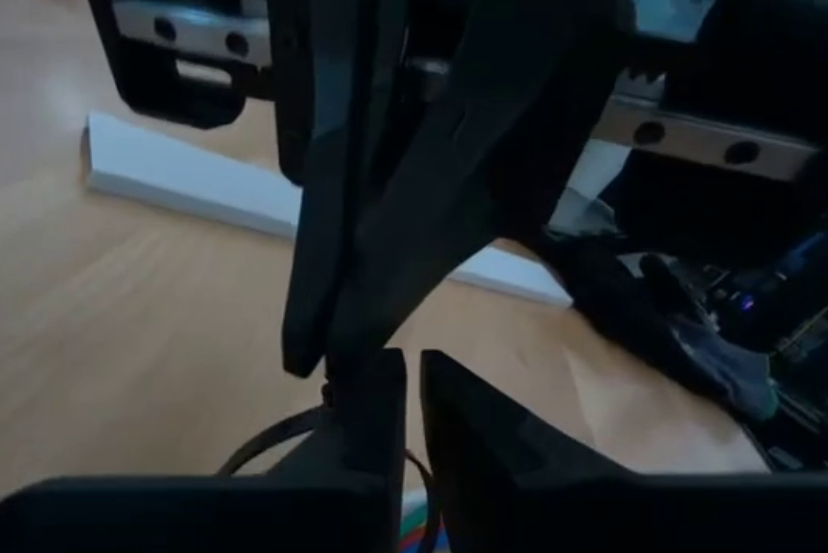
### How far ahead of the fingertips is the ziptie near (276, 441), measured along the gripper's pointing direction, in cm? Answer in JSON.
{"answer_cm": 2.7}

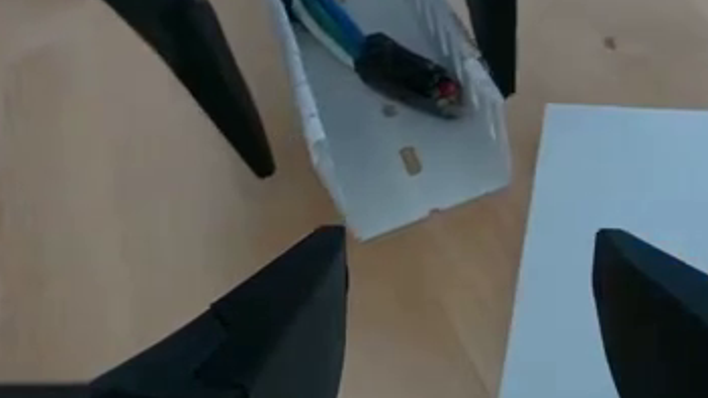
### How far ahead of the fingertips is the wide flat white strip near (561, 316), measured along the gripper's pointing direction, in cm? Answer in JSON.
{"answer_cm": 5.7}

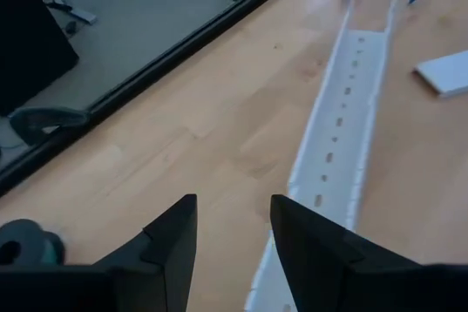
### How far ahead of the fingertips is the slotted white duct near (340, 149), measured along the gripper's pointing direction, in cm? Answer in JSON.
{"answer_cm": 17.2}

